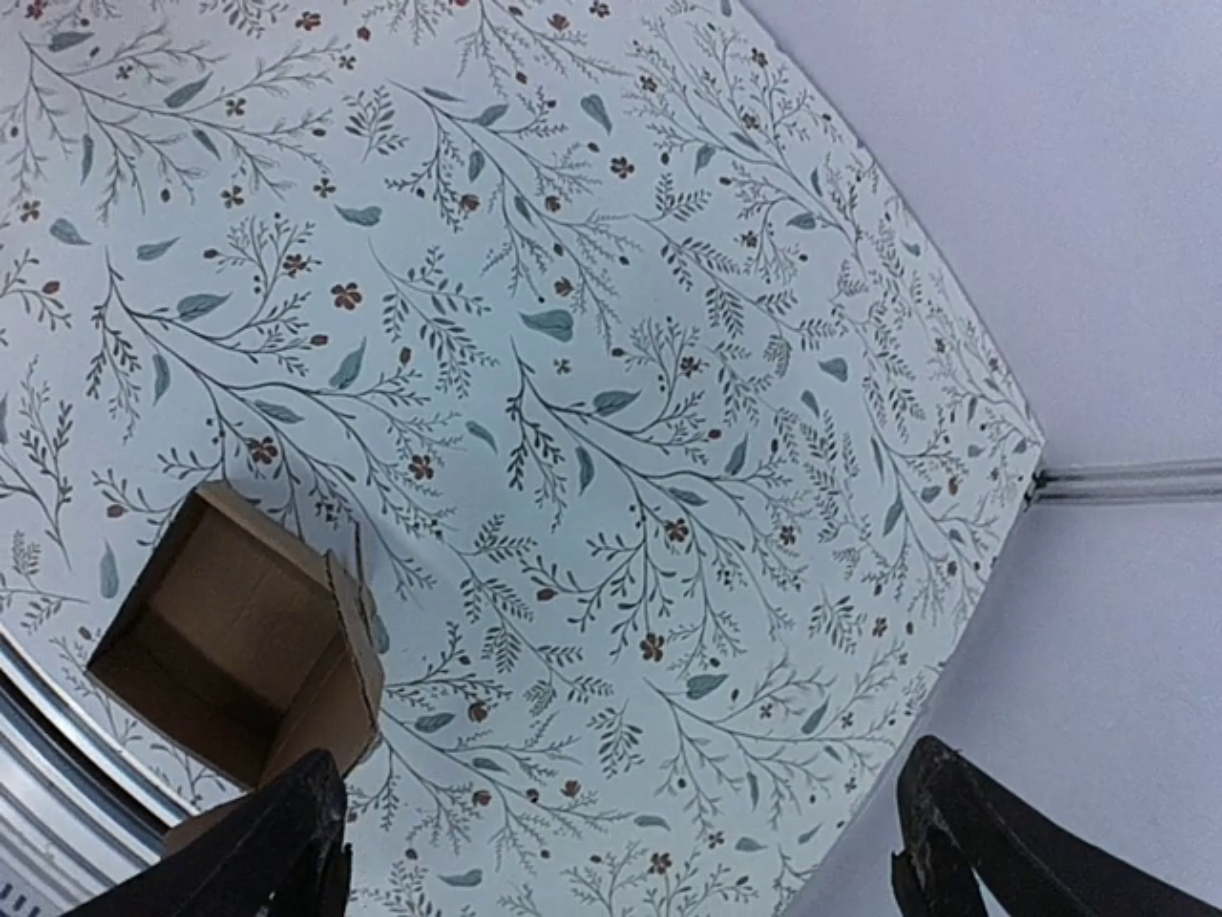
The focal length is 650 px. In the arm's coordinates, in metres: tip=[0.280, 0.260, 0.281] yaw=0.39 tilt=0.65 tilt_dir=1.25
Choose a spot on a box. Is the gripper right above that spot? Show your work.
Box: pixel (235, 648)
Spot straight below the gripper: (395, 577)
Offset right in the picture ≈ -0.092 m
Offset up in the picture ≈ -0.037 m
Picture right, in the arm's axes = (cos(yaw), sin(yaw)) = (cos(0.39), sin(0.39)) = (0.925, 0.380)
Picture up, in the arm's axes = (-sin(yaw), cos(yaw)) = (-0.380, 0.925)
Move = offset right × picture right + offset up × picture up = -0.092 × (0.925, 0.380) + (-0.037) × (-0.380, 0.925) = (-0.071, -0.069) m
Target = tip + move = (0.280, 0.260) + (-0.071, -0.069) = (0.209, 0.191) m
Distance to move = √((-0.071)² + (-0.069)²) = 0.099 m
Lined up (within 0.02 m)? 0.099 ≥ 0.02, so no
